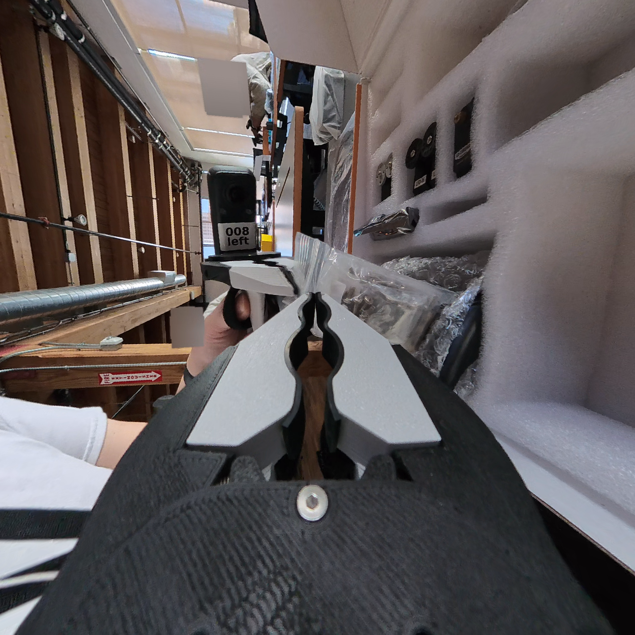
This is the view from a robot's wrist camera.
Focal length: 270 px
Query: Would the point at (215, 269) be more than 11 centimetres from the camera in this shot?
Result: yep
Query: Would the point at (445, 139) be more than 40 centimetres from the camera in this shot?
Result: nope
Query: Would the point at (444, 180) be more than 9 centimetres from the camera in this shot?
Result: yep
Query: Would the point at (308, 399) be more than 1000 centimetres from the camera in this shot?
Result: nope
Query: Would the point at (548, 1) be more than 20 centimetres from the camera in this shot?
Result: nope
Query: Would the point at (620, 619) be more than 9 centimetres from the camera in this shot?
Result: yep
